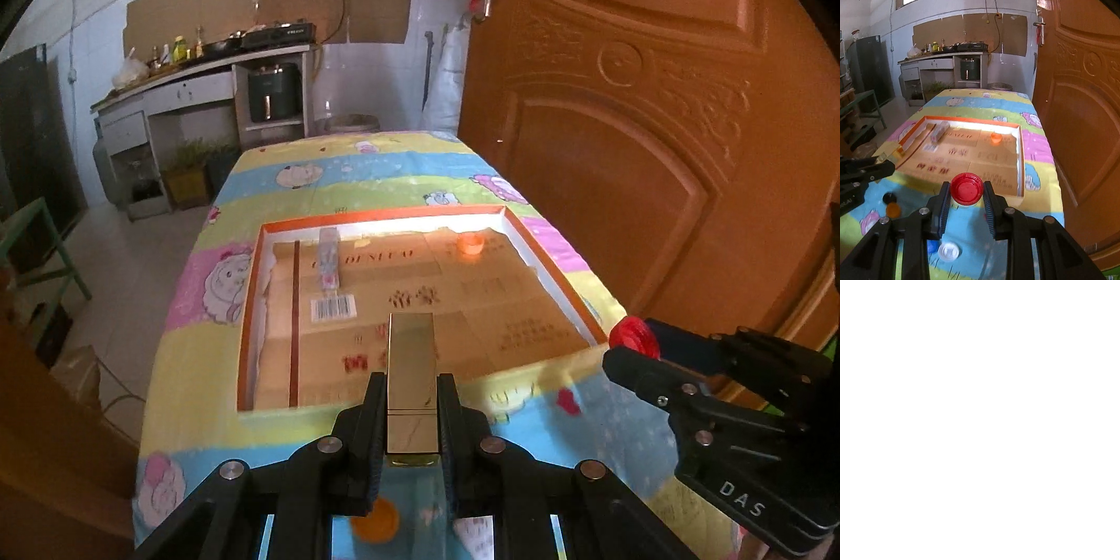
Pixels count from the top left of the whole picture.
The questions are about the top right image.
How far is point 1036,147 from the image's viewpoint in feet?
1.123

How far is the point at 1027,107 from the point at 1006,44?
1540 mm

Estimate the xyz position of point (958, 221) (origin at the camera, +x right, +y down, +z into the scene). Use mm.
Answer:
(-33, 134, 190)

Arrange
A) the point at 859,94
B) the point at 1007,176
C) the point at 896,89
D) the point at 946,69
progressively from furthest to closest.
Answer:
1. the point at 896,89
2. the point at 946,69
3. the point at 859,94
4. the point at 1007,176

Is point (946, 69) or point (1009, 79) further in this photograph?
point (1009, 79)

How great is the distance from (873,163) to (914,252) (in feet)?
0.472

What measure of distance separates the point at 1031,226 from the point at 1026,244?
20 mm

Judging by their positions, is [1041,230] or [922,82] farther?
[922,82]

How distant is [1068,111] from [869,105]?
2.869 meters

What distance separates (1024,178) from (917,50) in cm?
207.3

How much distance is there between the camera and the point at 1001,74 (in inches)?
70.10

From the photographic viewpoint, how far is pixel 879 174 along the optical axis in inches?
4.50

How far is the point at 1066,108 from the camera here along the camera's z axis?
0.493 m

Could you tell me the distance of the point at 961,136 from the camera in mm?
371

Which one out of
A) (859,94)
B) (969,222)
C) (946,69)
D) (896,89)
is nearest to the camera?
(969,222)

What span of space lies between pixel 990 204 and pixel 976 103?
1.709ft

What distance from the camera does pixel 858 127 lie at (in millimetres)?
1242

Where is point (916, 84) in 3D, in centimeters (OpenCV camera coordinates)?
(-91.0, -84.5, 169.7)

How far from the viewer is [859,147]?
708mm

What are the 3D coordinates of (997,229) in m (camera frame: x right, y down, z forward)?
(0.011, 0.052, 0.066)

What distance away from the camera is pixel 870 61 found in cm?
152.1

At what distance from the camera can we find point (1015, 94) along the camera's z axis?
689 millimetres

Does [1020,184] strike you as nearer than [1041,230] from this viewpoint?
No
